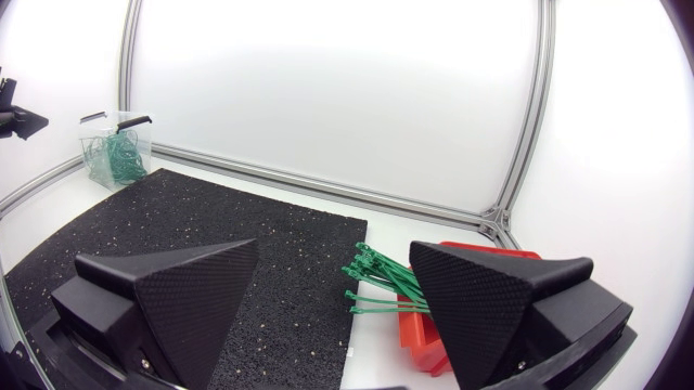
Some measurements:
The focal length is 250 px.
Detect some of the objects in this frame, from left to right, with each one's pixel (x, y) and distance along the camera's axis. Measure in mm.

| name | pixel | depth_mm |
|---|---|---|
| black speckled rubber mat | [292, 326] | 271 |
| red plastic bin | [418, 333] | 224 |

